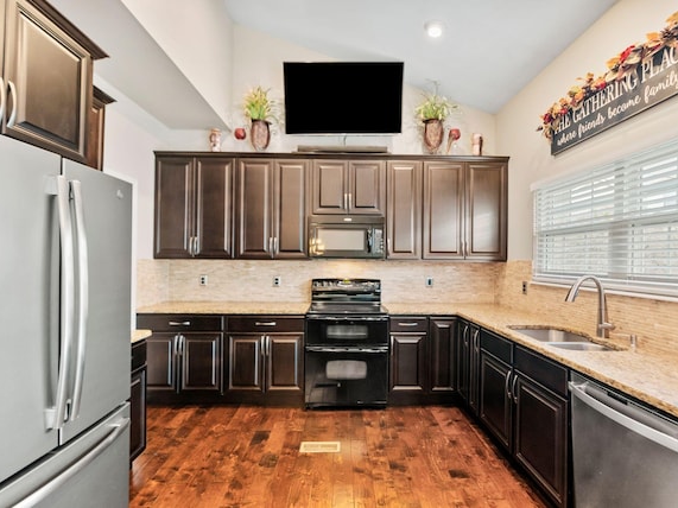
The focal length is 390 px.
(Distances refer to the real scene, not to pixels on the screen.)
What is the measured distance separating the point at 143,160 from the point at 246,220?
3.43 feet

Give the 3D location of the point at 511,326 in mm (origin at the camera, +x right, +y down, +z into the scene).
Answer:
(1267, 537, 2816)

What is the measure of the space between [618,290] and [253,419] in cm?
284

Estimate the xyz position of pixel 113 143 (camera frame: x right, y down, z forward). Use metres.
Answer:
(-1.78, -0.87, 3.09)

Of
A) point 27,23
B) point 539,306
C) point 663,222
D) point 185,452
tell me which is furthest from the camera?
point 539,306

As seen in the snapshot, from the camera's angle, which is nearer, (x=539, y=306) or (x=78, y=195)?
(x=78, y=195)

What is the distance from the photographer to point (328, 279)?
13.3ft

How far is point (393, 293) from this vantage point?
4.14 m

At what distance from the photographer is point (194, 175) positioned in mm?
3778

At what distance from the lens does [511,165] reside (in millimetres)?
3802

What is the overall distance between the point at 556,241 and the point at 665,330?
3.99 ft

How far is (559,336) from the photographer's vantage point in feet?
9.02

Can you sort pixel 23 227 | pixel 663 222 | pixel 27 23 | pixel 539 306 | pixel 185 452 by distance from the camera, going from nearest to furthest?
pixel 23 227, pixel 27 23, pixel 663 222, pixel 185 452, pixel 539 306

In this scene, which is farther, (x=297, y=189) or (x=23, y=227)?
(x=297, y=189)

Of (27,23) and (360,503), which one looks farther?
(360,503)

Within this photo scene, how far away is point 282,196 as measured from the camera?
3782mm

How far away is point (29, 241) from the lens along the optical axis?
118 cm

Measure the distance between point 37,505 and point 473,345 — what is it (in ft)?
9.27

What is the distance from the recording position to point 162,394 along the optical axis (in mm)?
3502

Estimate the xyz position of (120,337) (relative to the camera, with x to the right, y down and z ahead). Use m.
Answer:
(-0.93, 0.36, 1.67)

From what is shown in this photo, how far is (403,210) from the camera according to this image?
3816 millimetres

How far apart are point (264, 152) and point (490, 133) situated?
241 centimetres

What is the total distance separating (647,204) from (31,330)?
2910 mm
